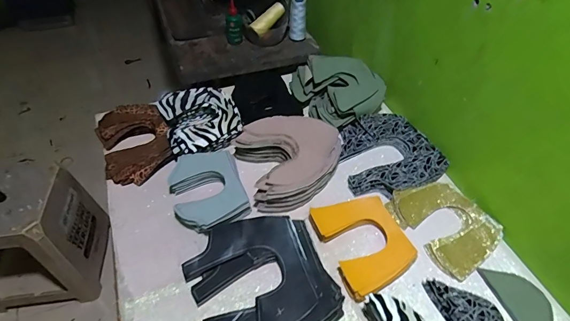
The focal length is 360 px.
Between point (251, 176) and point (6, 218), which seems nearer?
point (251, 176)

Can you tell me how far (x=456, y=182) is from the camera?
649 mm

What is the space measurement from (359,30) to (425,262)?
0.56 meters

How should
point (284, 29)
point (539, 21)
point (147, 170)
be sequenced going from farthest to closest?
1. point (284, 29)
2. point (147, 170)
3. point (539, 21)

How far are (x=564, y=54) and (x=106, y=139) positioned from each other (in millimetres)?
752

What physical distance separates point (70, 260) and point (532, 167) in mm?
1160

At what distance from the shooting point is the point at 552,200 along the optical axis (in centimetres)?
51.4

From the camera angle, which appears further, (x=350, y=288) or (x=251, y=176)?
(x=251, y=176)

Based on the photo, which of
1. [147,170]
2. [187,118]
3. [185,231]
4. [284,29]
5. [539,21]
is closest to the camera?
[539,21]

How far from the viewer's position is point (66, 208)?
1084 millimetres

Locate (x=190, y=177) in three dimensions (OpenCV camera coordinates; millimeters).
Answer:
(-167, 31, 636)

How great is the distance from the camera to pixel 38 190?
1.03 meters

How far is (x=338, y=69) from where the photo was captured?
30.90 inches

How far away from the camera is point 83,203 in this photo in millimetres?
1198

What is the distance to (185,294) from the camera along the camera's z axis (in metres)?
0.53

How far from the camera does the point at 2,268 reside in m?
1.22

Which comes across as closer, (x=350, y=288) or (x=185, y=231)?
(x=350, y=288)

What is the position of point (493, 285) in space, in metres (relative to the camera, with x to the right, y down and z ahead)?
(0.311, 0.187, 0.537)

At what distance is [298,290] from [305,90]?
16.67 inches

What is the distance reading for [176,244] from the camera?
584mm

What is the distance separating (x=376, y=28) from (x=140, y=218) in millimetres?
621

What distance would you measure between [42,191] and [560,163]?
1.21 meters

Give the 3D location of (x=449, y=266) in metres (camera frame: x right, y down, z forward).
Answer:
(0.256, 0.165, 0.560)
